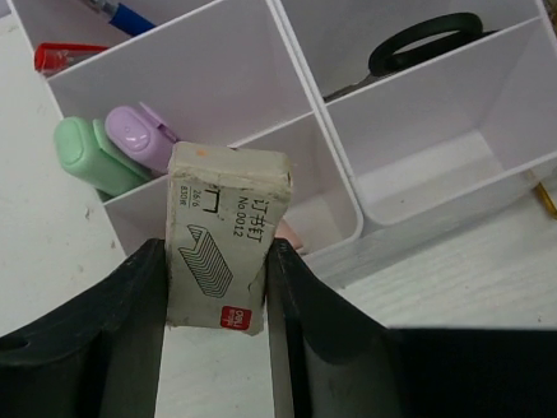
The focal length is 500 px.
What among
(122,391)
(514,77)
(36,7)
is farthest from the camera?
(514,77)

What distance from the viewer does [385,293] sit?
259 millimetres

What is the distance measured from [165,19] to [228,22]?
53 mm

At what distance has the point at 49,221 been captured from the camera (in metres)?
0.294

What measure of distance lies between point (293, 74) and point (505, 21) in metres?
0.094

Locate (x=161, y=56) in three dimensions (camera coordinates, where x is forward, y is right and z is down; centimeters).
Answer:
(20.2, -4.9, -6.3)

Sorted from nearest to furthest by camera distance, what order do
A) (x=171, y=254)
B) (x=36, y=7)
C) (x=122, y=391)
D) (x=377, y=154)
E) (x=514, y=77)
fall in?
(x=122, y=391) < (x=171, y=254) < (x=36, y=7) < (x=514, y=77) < (x=377, y=154)

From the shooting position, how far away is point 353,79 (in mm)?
265

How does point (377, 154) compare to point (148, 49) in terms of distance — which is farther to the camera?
point (377, 154)

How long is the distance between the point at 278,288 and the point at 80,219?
217 millimetres

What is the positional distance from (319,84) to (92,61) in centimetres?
11.5

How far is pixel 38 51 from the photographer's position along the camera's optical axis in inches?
7.27

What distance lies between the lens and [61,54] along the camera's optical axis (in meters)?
0.189

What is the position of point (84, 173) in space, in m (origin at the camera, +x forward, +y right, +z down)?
(0.173, -0.069, -0.013)

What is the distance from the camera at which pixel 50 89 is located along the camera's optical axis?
18.9cm

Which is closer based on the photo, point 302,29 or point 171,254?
point 171,254

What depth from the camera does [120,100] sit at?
214 millimetres

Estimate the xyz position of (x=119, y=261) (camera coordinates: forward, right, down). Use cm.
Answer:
(28.1, -9.2, 3.0)

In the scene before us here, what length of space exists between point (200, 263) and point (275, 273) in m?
0.023

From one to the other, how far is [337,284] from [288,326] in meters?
0.175

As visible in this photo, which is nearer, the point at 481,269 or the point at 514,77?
the point at 514,77

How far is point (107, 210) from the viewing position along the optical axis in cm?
19.4

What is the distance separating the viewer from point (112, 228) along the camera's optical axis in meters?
0.194
